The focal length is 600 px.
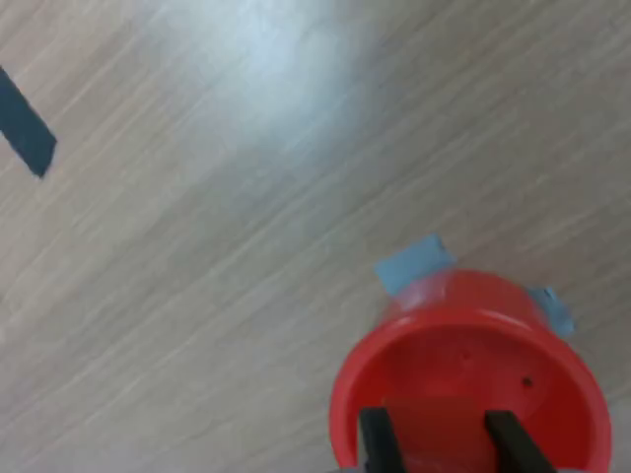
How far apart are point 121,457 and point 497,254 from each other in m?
0.24

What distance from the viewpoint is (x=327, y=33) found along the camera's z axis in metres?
0.26

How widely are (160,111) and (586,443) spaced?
226mm

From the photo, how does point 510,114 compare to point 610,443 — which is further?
point 510,114

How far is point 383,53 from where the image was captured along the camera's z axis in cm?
25.8

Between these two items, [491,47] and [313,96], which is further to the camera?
[313,96]

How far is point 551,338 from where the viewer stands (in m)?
0.19

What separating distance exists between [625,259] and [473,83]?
98 millimetres

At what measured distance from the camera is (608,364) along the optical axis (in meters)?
0.27

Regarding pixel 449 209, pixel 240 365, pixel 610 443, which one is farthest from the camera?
pixel 240 365

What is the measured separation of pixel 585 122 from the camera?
0.25 meters

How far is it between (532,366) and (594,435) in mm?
69

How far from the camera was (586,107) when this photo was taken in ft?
0.81

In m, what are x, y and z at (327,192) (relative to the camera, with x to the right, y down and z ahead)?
(0.006, -0.021, 0.279)

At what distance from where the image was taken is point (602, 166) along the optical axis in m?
0.25

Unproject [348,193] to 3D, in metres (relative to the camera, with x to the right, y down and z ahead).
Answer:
(0.016, -0.021, 0.277)

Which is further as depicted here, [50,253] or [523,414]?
[50,253]

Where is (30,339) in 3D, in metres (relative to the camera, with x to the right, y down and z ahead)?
(-0.159, 0.056, 0.339)

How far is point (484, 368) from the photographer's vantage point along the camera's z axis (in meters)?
0.28

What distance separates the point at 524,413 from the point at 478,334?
41 mm

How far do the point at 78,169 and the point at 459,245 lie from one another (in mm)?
191

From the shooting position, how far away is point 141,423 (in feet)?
1.10

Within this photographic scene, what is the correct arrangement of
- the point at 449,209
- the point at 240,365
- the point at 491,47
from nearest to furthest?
the point at 491,47
the point at 449,209
the point at 240,365
